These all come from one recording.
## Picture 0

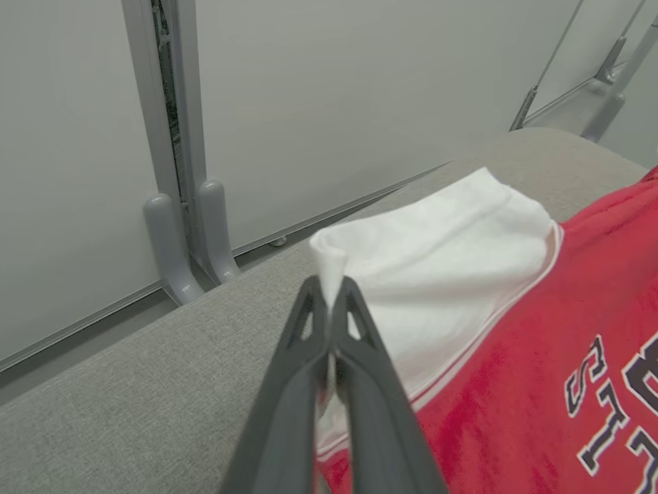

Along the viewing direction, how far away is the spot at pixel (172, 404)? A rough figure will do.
231 millimetres
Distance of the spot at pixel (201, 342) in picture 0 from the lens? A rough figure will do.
265 millimetres
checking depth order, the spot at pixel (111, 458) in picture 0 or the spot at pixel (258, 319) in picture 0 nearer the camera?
the spot at pixel (111, 458) in picture 0
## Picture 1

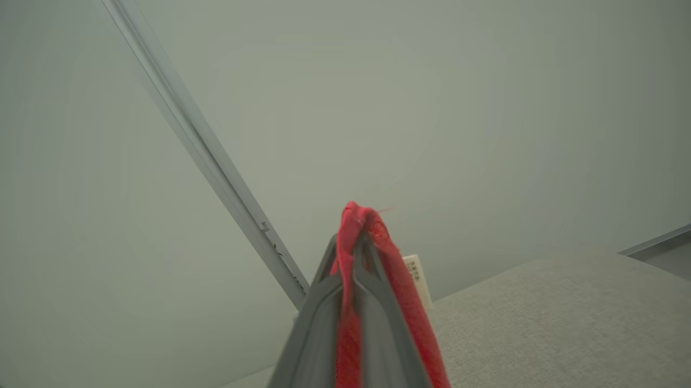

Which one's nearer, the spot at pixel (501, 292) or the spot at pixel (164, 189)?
the spot at pixel (501, 292)
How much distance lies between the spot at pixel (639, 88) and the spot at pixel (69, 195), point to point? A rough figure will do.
1227 millimetres
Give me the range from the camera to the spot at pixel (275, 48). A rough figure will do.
474 millimetres
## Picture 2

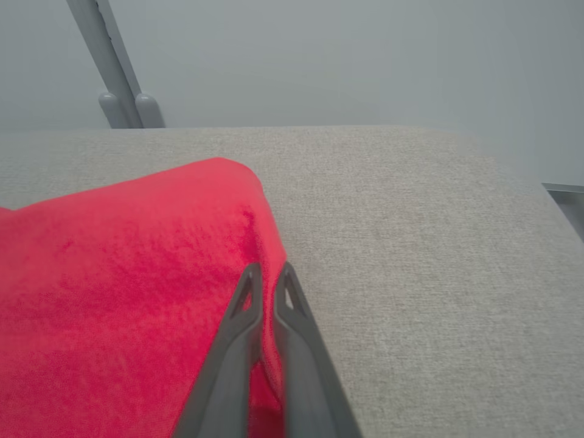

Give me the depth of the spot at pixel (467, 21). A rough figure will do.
475 millimetres
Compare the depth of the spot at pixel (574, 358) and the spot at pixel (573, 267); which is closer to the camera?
the spot at pixel (574, 358)
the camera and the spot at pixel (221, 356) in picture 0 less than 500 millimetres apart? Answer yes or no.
yes
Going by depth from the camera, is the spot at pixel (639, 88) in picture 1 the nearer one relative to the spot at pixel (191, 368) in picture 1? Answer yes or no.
yes
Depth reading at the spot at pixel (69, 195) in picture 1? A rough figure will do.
576 millimetres
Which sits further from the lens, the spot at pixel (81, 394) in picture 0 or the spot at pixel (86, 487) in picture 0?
the spot at pixel (81, 394) in picture 0
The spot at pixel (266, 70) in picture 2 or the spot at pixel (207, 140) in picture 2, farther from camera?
the spot at pixel (266, 70) in picture 2
